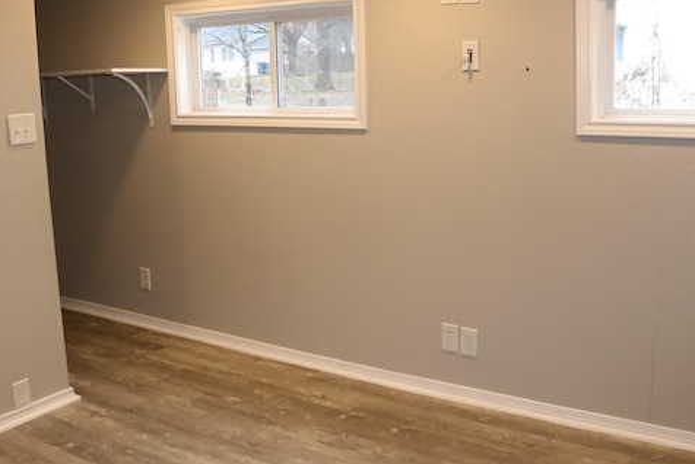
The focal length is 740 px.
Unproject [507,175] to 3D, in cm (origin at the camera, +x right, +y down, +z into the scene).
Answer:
(66, -23, 304)

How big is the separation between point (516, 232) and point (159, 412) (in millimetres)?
1714

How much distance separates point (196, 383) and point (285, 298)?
61 centimetres

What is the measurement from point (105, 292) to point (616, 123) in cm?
320

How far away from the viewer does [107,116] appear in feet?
14.2

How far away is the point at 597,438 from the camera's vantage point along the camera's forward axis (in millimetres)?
2947

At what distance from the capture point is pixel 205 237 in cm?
404

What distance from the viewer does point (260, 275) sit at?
388 cm

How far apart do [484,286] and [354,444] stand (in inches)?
33.9

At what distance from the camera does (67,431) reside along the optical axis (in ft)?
10.1

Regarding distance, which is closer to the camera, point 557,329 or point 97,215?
point 557,329

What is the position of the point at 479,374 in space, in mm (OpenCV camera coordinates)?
(581, 626, 3277)

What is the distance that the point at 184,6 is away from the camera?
3820 millimetres

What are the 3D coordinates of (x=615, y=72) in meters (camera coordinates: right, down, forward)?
(1.05, -0.63, 2.90)

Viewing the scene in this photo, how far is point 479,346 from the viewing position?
3259 millimetres

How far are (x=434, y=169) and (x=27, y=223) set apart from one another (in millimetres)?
1721

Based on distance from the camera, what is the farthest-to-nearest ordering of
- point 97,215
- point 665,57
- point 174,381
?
1. point 97,215
2. point 174,381
3. point 665,57

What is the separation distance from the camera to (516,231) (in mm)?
3075

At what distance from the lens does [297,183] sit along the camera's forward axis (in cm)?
363

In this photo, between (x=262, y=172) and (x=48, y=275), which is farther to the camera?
(x=262, y=172)

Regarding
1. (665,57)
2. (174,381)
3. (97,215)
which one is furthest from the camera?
(97,215)

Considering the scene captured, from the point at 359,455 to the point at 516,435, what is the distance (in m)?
0.64
